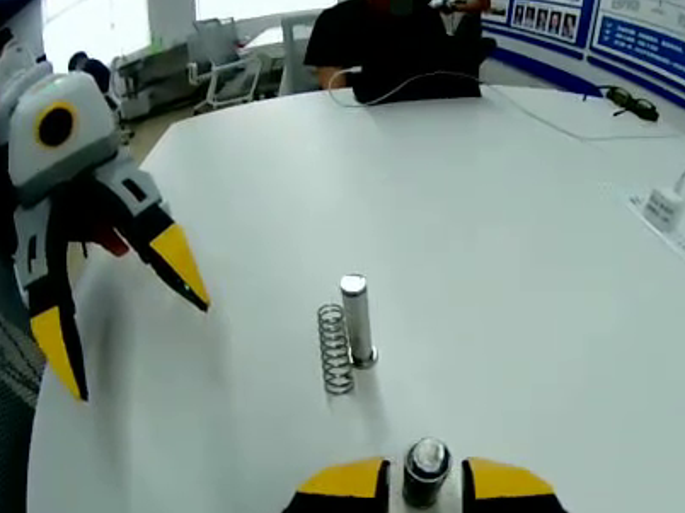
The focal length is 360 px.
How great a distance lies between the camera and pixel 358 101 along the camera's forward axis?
1.823ft

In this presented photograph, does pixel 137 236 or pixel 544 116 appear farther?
pixel 544 116

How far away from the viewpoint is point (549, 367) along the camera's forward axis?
0.170m

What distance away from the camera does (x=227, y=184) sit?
0.367m

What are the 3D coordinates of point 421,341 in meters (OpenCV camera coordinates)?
(0.044, 0.048, 0.195)

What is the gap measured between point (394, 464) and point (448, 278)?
129 mm

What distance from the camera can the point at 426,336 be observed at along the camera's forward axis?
0.647ft

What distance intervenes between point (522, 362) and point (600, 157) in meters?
0.382

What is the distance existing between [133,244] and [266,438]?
4.97 inches

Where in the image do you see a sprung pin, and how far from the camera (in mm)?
(425, 467), 107 mm

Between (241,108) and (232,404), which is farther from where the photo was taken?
(241,108)

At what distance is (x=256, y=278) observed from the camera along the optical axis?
0.250m

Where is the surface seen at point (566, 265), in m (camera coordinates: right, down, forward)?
(0.165, 0.004, 0.231)

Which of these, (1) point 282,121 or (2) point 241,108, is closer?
(1) point 282,121

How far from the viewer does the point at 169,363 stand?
200 millimetres

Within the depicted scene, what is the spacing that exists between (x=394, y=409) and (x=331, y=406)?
0.105 feet

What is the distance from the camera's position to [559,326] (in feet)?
0.623

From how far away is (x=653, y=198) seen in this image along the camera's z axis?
256 mm
